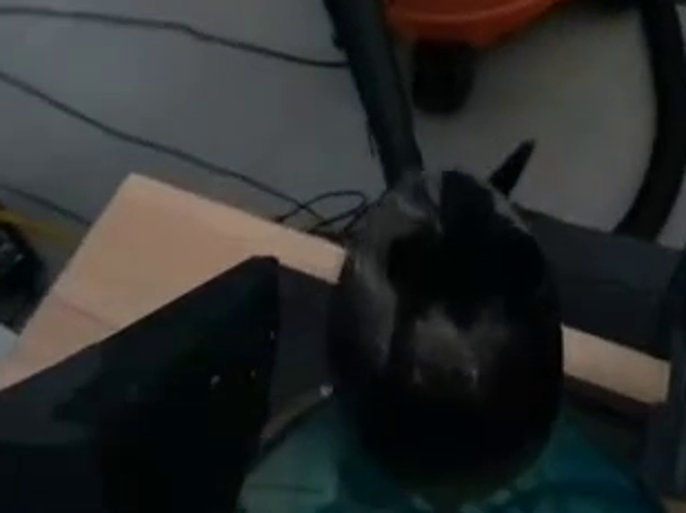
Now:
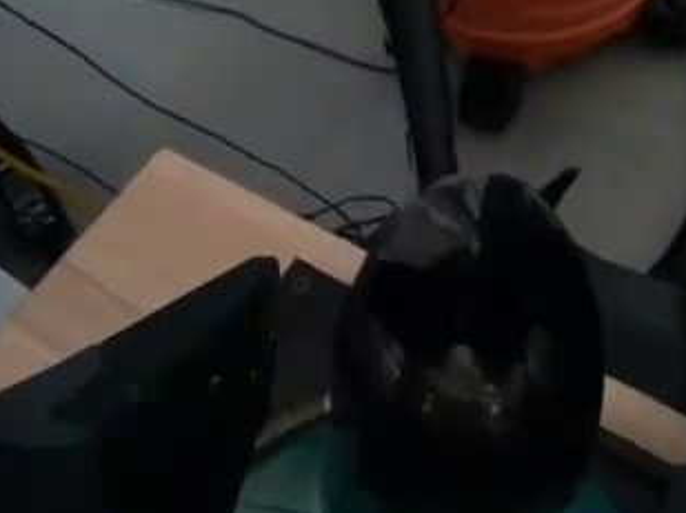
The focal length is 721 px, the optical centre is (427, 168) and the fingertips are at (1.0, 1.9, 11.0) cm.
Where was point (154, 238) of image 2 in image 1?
[137, 263]
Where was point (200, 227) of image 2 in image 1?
[180, 246]
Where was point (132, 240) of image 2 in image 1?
[116, 268]
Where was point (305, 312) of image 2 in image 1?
[298, 309]
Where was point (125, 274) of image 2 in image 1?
[115, 302]
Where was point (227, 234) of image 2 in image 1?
[207, 247]
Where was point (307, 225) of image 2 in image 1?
[280, 228]
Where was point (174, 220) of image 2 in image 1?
[155, 242]
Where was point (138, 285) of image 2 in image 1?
[127, 307]
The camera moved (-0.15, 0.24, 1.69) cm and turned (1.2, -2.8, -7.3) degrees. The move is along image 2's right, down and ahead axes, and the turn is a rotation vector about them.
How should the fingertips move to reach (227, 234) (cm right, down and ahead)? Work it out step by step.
Match in image 1: (207, 247)
Lens distortion: small
With the camera's turn undone = (207, 247) rotated by (-1.2, 2.8, 7.3) degrees = (235, 235)
Disparity in x = 235 - 227 = 8 px, too small to triangulate
Depth by eye ≈ 32.6 cm
Right of the camera = (x - centre x) · depth / focal length = (227 - 427) · 32.6 / 721 = -9.0 cm
Down from the camera = (y - centre y) · depth / focal length = (234 - 168) · 32.6 / 721 = 3.0 cm
From the fingertips = (right, down, depth) - fingertips = (-9.0, 3.0, 32.6) - (1.0, 1.9, 11.0) = (-10.0, 1.1, 21.6) cm
Would closing now pinch that exact spot? no
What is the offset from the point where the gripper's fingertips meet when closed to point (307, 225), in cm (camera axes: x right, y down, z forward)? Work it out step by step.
Match in image 1: (280, 228)
Lens distortion: small
With the camera's turn undone = (280, 228) rotated by (-1.2, 2.8, 7.3) degrees = (309, 226)
Disparity in x = 309 - 307 = 2 px, too small to triangulate
Depth by eye ≈ 32.6 cm
Right of the camera = (x - centre x) · depth / focal length = (307 - 427) · 32.6 / 721 = -5.4 cm
Down from the camera = (y - centre y) · depth / focal length = (225 - 168) · 32.6 / 721 = 2.6 cm
From the fingertips = (right, down, depth) - fingertips = (-5.4, 2.6, 32.6) - (1.0, 1.9, 11.0) = (-6.4, 0.7, 21.6) cm
Would closing now pinch that exact spot? no
